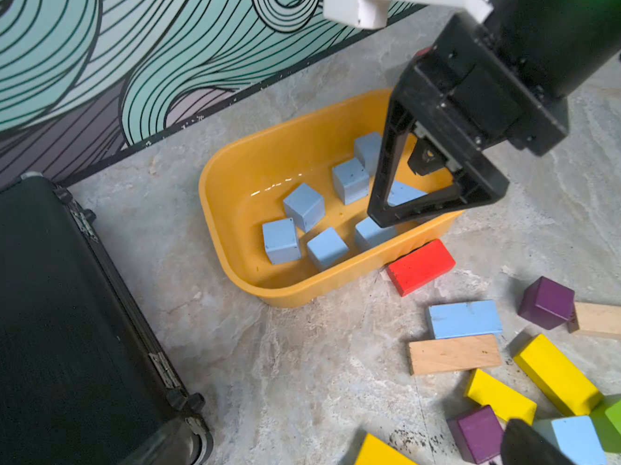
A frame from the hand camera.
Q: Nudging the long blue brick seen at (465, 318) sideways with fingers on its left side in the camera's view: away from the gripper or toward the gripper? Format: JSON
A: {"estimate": "away from the gripper"}
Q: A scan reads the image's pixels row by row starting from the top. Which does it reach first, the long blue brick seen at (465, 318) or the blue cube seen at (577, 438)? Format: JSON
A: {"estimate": "the long blue brick"}
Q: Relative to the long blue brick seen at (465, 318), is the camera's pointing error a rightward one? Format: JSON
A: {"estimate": "no"}
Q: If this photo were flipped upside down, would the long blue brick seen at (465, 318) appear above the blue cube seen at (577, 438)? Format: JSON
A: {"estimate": "no"}
